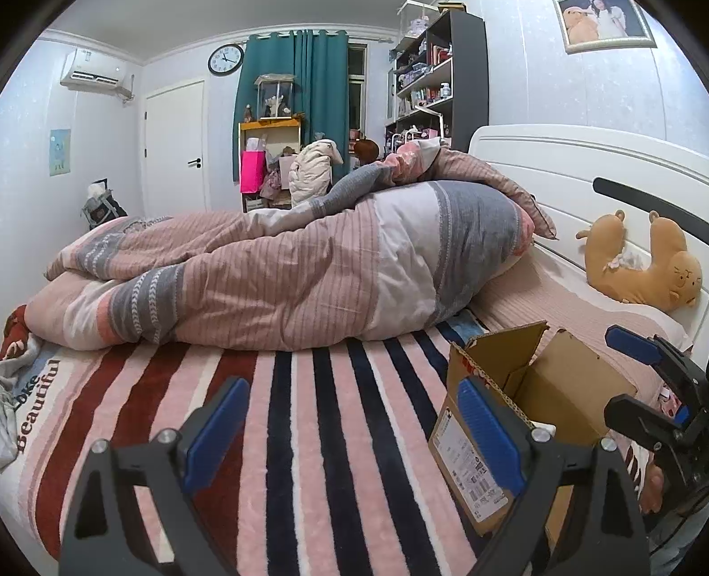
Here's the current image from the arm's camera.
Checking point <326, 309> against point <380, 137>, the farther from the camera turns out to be point <380, 137>.
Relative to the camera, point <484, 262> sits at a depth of 0.51 m.
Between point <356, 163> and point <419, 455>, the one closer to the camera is point <419, 455>.
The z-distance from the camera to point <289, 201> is 2.46 m.
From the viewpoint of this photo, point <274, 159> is 2.41 m away.
